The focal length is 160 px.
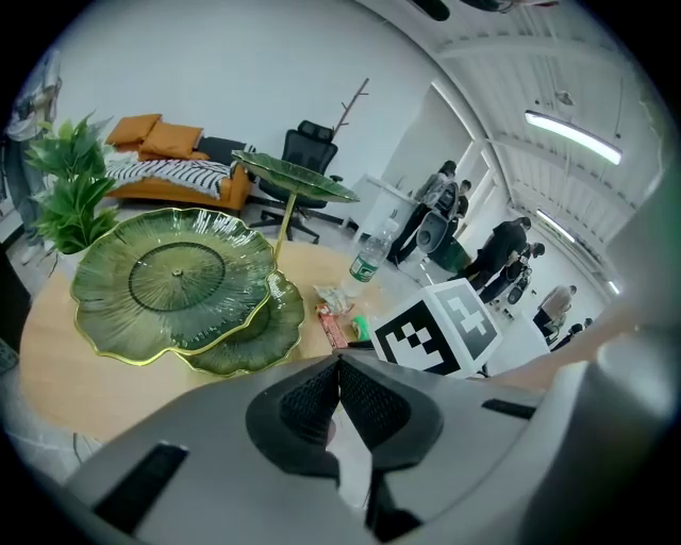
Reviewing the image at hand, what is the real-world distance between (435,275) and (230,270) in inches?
118.79

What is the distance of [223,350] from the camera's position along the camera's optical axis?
20.8cm

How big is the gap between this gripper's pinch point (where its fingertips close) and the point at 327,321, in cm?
16.5

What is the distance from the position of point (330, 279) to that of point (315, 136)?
1638 millimetres

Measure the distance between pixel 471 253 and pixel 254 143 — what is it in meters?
5.225

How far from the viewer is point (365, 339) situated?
13.22 inches

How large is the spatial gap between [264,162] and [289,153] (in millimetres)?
1509

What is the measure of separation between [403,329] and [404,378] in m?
0.044

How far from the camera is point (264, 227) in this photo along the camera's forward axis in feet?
4.609

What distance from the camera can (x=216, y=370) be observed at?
0.545 feet

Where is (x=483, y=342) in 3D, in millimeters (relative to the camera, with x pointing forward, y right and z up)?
(85, 99, -46)

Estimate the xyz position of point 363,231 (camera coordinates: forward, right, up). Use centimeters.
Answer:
(199.0, 28.9, 55.9)

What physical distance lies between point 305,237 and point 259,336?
1420 mm

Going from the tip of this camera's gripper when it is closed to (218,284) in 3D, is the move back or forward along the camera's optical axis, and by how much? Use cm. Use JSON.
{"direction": "forward", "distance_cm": 3.0}

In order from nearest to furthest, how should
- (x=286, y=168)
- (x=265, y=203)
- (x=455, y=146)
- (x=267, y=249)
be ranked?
(x=267, y=249) → (x=286, y=168) → (x=265, y=203) → (x=455, y=146)

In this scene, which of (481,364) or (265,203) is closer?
(481,364)

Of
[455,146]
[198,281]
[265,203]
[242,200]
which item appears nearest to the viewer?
[198,281]

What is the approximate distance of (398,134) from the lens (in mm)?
1634

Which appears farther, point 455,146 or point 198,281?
point 455,146

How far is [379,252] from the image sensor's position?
0.379 meters

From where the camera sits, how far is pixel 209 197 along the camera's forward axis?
98.7 centimetres

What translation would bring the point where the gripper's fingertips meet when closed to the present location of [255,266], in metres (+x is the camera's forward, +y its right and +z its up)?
(0.053, -0.099, 0.063)

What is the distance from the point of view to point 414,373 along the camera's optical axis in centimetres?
7.6

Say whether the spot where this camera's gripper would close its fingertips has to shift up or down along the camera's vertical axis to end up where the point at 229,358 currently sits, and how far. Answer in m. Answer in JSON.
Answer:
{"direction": "down", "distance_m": 0.070}

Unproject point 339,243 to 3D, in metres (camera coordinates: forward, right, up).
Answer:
(1.836, -0.007, 0.374)

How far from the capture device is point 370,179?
1821mm

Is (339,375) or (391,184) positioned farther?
(391,184)
